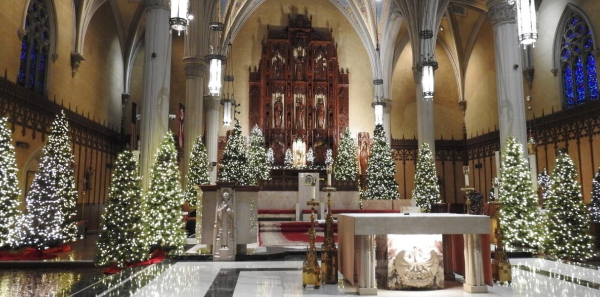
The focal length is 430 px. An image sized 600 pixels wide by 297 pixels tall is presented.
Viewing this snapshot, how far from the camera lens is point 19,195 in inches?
448

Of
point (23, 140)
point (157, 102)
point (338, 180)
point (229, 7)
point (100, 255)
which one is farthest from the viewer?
point (229, 7)

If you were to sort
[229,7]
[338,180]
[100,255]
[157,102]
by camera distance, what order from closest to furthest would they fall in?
[100,255] < [157,102] < [338,180] < [229,7]

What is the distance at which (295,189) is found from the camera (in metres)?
17.2

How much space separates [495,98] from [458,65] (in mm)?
4443

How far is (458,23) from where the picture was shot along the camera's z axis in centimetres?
2567

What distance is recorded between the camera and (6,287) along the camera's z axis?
26.5 ft

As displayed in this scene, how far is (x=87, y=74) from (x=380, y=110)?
14354mm

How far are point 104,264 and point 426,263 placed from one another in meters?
7.37

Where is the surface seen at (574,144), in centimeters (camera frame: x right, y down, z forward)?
(1122, -17, 1731)

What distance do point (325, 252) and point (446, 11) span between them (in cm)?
2308

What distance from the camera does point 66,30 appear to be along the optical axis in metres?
18.0

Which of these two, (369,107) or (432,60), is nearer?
(432,60)

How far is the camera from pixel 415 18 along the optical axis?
19.3 m

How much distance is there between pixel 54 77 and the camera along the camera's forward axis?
1699cm

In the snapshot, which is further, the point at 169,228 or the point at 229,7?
the point at 229,7

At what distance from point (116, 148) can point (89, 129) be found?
3685mm

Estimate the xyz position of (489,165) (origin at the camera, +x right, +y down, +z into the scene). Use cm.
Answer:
(1061, 93, 2383)

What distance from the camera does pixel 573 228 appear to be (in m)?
10.0

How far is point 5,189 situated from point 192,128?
8171 mm

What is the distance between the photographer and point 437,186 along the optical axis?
16.1m

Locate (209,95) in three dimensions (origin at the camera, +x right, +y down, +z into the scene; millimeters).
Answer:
(-4850, -2817, 22901)

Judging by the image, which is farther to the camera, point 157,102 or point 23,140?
point 23,140
